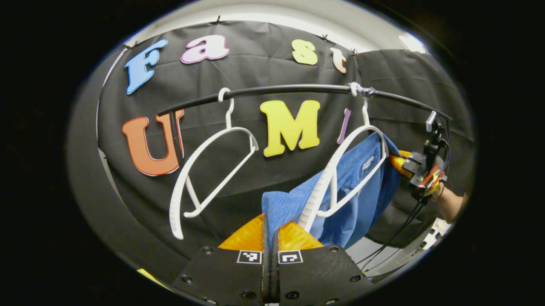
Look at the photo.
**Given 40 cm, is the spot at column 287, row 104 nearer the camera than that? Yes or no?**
no

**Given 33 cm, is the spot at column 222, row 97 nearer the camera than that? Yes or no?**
yes

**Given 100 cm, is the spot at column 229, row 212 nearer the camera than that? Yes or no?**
yes

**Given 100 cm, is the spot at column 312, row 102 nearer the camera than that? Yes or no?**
yes

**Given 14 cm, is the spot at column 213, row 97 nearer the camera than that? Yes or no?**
no

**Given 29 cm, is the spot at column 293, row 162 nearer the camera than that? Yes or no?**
no

